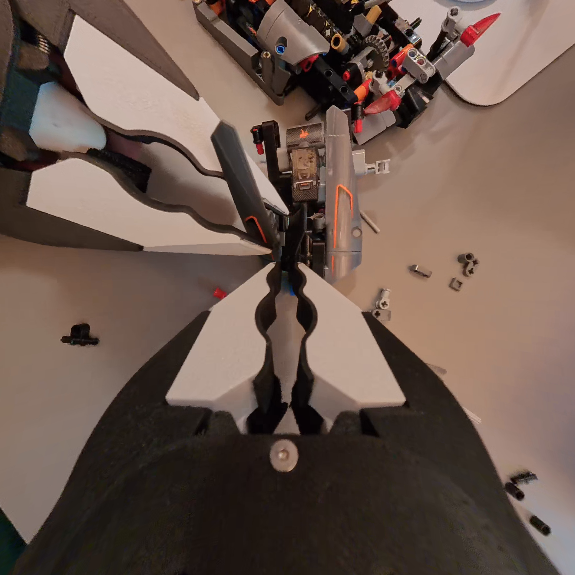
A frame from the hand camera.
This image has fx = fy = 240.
- What distance separates the spot at pixel (150, 444) from the camera? Answer in centimetres. Number only.
= 5.4
- Camera distance of the spot at pixel (146, 53)? Answer in centimetres. Number only.
= 8.8
- Which of the two, the spot at pixel (54, 21) or the spot at pixel (287, 115), is further from the camera?
= spot at pixel (287, 115)
- Length of the straight line joining the spot at pixel (146, 53) and the spot at pixel (274, 165)? Answer in centimetres. Number only.
= 8.9
- Can you tell how far the spot at pixel (161, 57) is from the camera? Answer in centimetres. Number only.
= 9.0
- 7 cm: is the spot at pixel (544, 468) farther than that from the camera? (Y/N)
= Y.
- Find the distance between the spot at pixel (274, 165) and the camera. Answer in centimetres. Number only.
= 16.6
